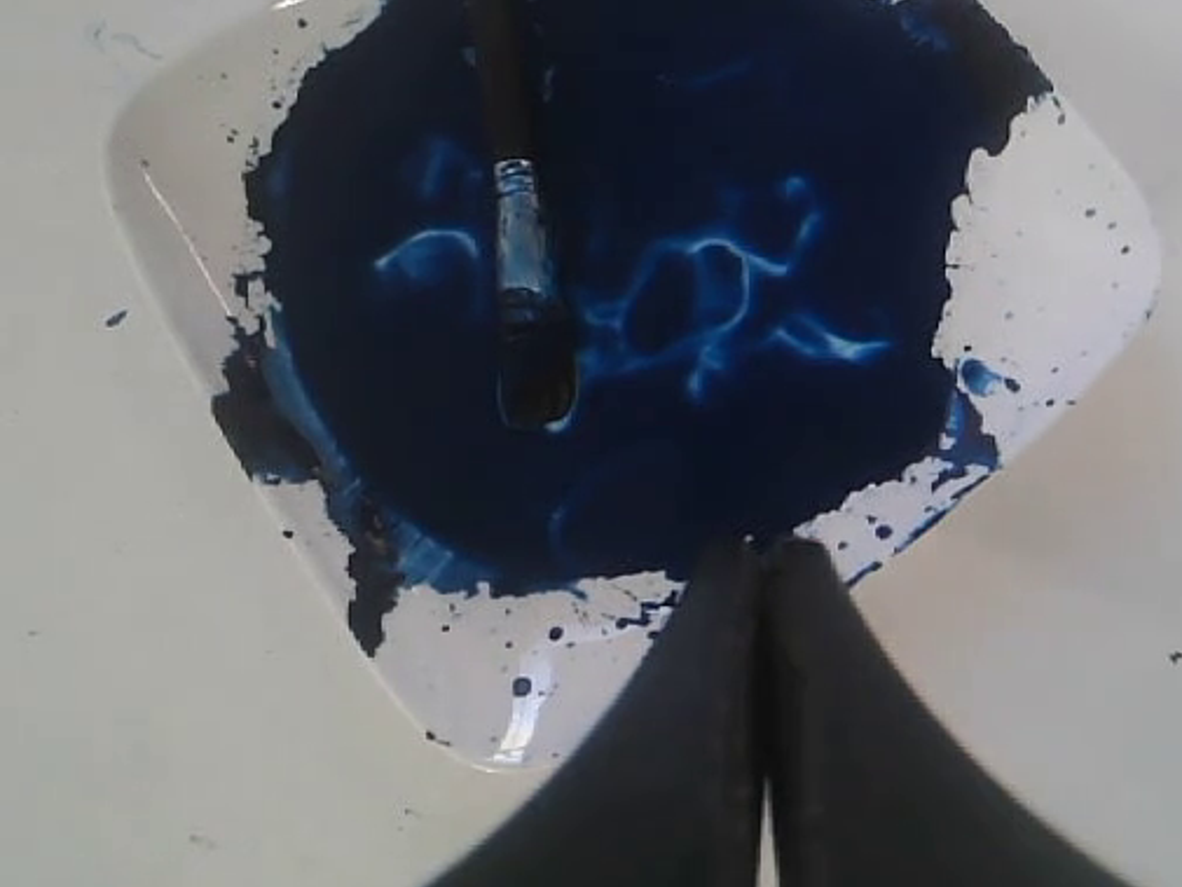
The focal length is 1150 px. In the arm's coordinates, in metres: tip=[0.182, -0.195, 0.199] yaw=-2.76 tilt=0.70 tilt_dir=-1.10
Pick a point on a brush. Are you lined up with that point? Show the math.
Brush: at (539, 328)
Spot straight below the gripper: (808, 687)
Gap right in the image ~ -0.073 m
Gap up in the image ~ 0.096 m
Image right, in the arm's axes = (cos(yaw), sin(yaw)) = (cos(-2.76), sin(-2.76)) = (-0.928, -0.372)
Image up, in the arm's axes = (-sin(yaw), cos(yaw)) = (0.372, -0.928)
Move = gap right * image right + gap up * image up = -0.073 * (-0.928, -0.372) + 0.096 * (0.372, -0.928) = (0.103, -0.062) m
Goal = tip + move = (0.182, -0.195) + (0.103, -0.062) = (0.285, -0.257) m
Length of the move = sqrt(0.103**2 + (-0.062)**2) = 0.120 m
Lined up (within 0.02 m)? 0.120 >= 0.02, so no
